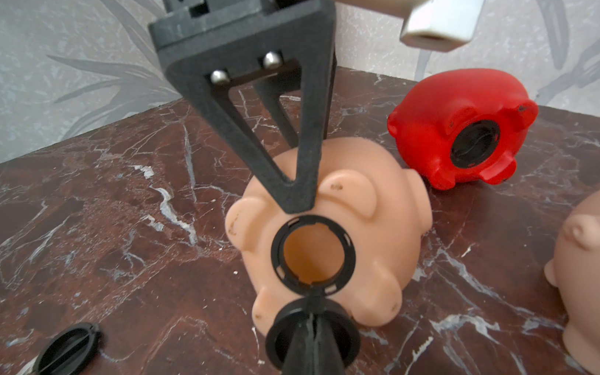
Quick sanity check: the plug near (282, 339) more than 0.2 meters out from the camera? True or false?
false
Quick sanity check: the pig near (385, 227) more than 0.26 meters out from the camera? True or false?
false
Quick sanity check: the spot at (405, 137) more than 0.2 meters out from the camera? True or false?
true
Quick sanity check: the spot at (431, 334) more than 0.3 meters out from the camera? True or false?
false
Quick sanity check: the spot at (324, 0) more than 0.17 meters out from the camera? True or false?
false
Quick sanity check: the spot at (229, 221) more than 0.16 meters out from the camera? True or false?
false
